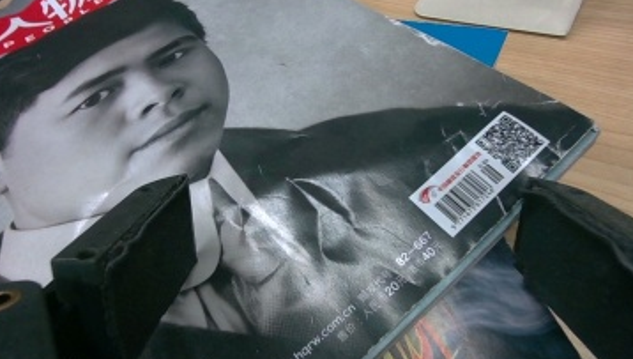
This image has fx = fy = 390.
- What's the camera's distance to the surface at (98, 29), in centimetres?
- 17.2 cm
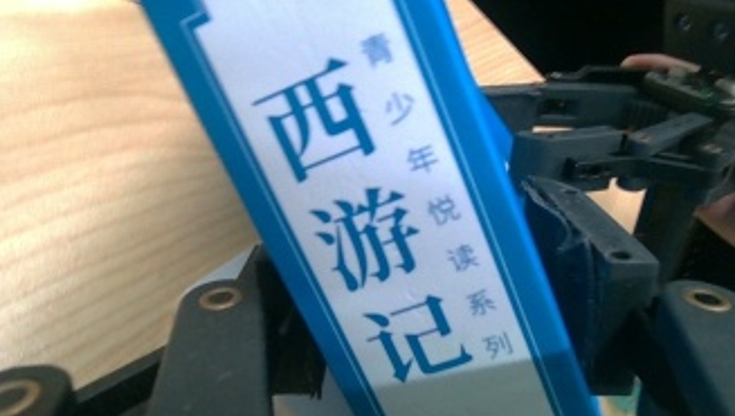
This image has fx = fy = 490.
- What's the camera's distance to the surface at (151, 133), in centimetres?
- 18.7 cm
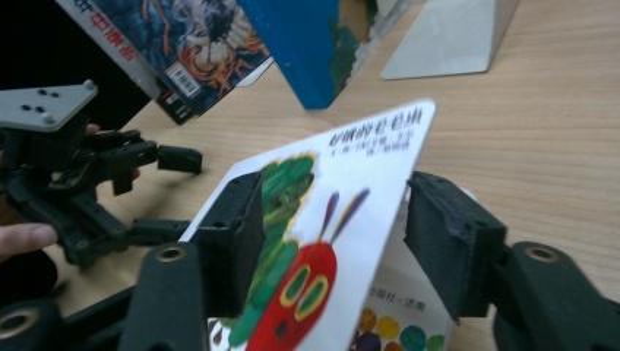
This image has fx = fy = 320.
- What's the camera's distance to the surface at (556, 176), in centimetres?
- 14.7 cm
